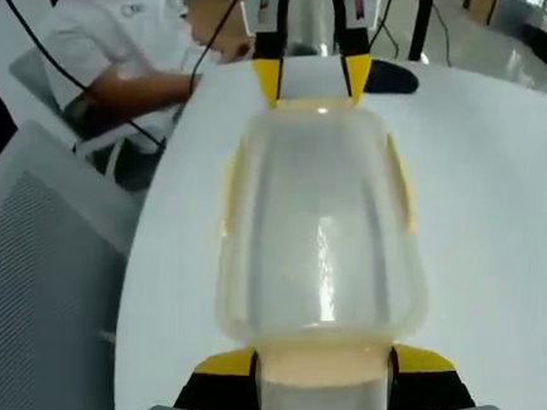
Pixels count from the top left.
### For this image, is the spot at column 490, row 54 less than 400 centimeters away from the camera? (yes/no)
yes

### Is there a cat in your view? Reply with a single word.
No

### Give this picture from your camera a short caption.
A robot's gripper reaches over a clear plastic container on a white table.

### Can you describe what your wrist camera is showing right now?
I'm looking at a white tabletop with a translucent, yellowish-edged plastic container in the middle, between black and yellow gripper parts. A person in a white top is sitting at the upper left, and a grey chair is beside the table on the left.

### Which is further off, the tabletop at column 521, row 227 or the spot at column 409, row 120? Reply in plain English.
The spot at column 409, row 120 is deeper.

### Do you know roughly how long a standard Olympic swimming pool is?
50 metres

